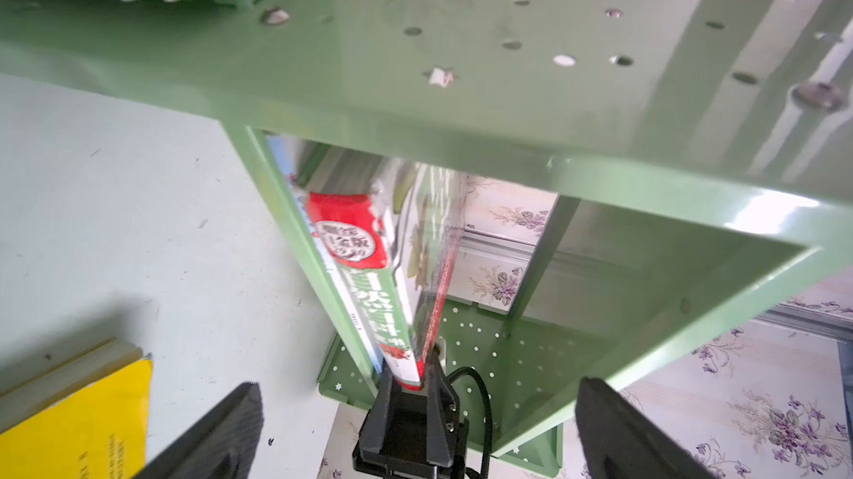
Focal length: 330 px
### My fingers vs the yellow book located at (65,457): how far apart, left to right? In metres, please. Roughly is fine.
0.18 m to the left.

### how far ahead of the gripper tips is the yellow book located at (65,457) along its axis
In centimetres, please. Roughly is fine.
About 3 cm.

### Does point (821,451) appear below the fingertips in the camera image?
Yes.

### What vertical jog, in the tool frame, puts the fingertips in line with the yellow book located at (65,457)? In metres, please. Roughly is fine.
0.09 m down.

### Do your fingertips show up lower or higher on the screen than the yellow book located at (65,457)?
Higher.

